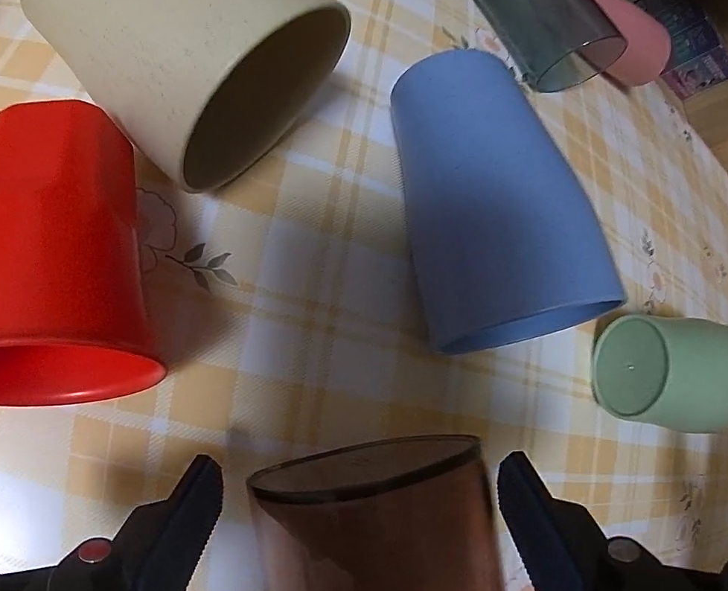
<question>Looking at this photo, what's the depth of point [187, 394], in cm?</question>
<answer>About 13.2 cm from the camera.</answer>
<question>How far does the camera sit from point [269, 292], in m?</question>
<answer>The depth is 0.152 m.</answer>
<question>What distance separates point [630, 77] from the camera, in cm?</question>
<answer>30.4 cm.</answer>
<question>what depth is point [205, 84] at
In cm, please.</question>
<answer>The camera is 9.1 cm from point [205, 84].</answer>
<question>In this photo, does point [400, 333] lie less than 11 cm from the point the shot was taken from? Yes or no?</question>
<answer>No</answer>
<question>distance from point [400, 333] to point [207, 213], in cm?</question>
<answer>8.3 cm or so.</answer>
